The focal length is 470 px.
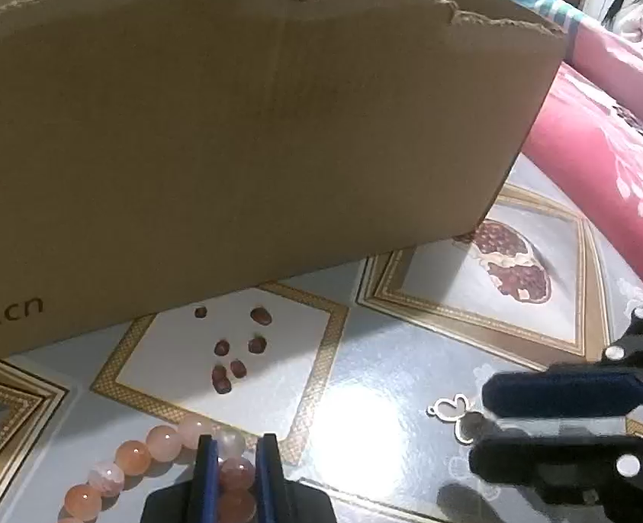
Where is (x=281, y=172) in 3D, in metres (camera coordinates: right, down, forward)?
(-0.011, -0.026, 0.137)

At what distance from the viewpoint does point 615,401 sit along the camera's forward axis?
0.408ft

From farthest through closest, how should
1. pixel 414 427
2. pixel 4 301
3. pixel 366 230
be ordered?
1. pixel 366 230
2. pixel 414 427
3. pixel 4 301

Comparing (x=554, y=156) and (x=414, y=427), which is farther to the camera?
(x=554, y=156)

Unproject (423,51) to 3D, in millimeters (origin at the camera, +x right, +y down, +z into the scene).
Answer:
(33, -63, 130)

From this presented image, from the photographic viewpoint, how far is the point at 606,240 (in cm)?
27.0

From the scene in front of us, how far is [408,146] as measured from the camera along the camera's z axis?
0.159m

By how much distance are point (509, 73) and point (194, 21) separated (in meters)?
0.121

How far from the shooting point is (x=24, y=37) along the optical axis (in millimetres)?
70

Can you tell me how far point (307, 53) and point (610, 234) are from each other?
0.280 m

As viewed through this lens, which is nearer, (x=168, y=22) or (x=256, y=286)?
(x=168, y=22)

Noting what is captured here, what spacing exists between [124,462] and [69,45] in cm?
10.4

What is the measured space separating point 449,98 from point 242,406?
123 mm

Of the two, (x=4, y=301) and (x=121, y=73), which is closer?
(x=121, y=73)

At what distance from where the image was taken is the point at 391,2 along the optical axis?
112 mm

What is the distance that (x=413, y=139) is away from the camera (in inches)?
6.19

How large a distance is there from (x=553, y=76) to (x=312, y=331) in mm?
150

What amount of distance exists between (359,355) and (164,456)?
0.075 m

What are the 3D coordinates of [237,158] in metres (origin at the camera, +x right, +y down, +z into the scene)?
(-0.022, -0.028, 0.124)

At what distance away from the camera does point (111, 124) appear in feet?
0.315

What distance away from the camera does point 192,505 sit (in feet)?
0.264

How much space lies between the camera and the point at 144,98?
9.7 cm

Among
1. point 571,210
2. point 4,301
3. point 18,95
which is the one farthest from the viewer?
point 571,210
